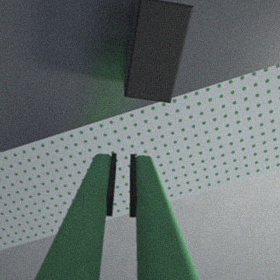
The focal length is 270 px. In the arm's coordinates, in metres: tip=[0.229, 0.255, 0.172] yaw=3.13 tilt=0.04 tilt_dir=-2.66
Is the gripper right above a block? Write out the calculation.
Block: pixel (156, 48)
Going straight down, the gripper lands at: (121, 77)
Offset right in the image ≈ 0.022 m
Offset up in the image ≈ 0.030 m
Image right, in the arm's axes = (cos(yaw), sin(yaw)) = (cos(3.13), sin(3.13)) = (-1.000, 0.012)
Image up, in the arm's axes = (-sin(yaw), cos(yaw)) = (-0.012, -1.000)
Move = offset right × image right + offset up × image up = 0.022 × (-1.000, 0.012) + 0.030 × (-0.012, -1.000) = (-0.022, -0.030) m
New position = tip + move = (0.229, 0.255) + (-0.022, -0.030) = (0.207, 0.225) m
Length of the move = √((-0.022)² + (-0.030)²) = 0.037 m
Lined up (within 0.02 m)? 0.037 ≥ 0.02, so no
